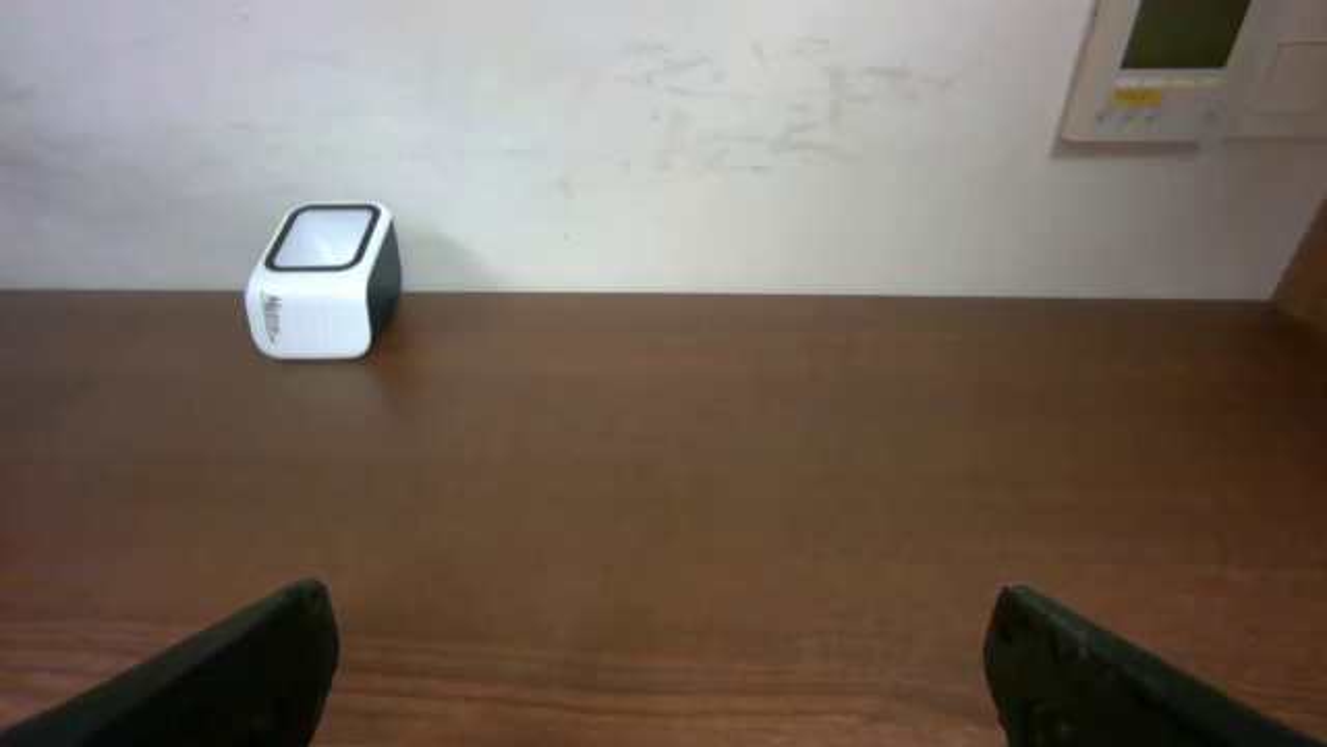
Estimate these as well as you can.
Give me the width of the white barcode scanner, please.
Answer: About 0.114 metres
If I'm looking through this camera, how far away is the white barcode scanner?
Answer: About 0.491 metres
